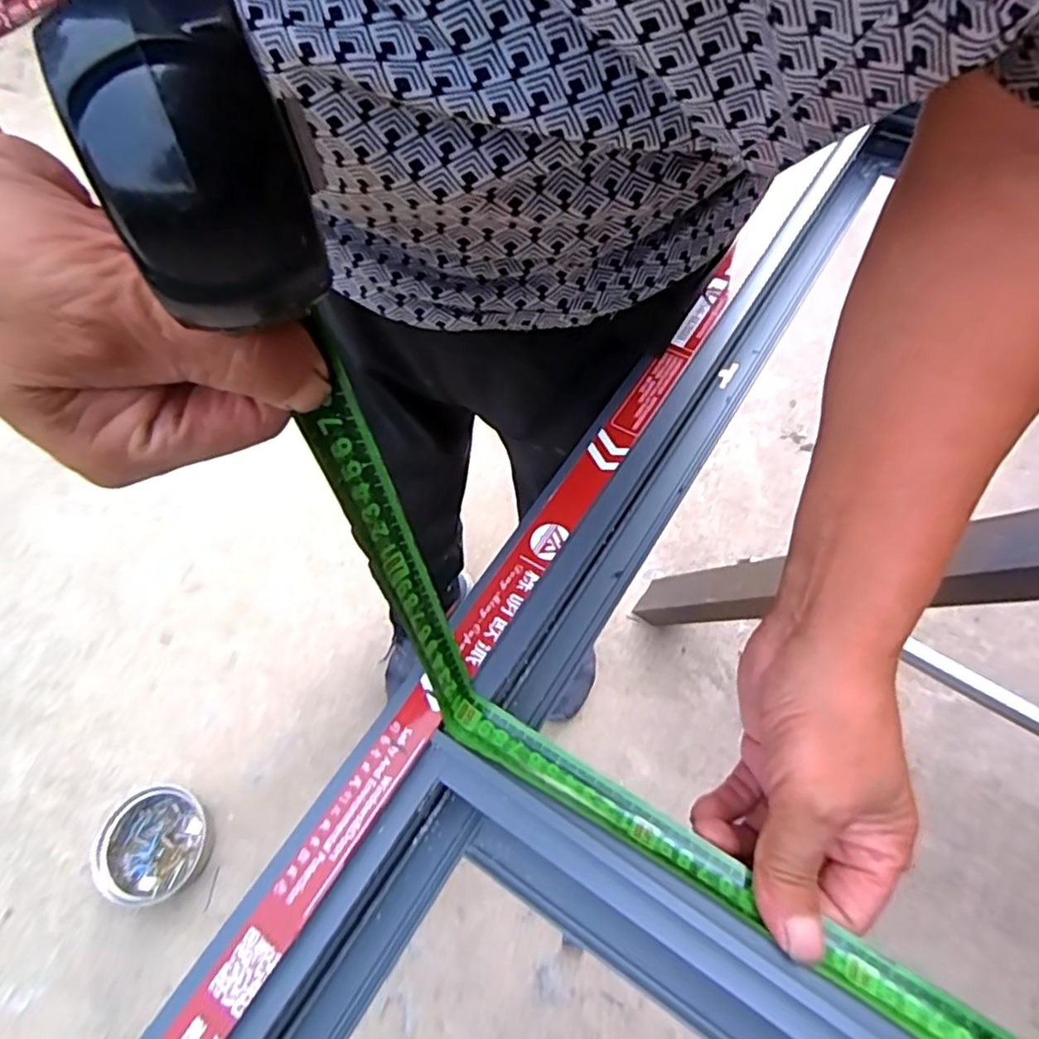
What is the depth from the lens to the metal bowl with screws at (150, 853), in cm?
99.6
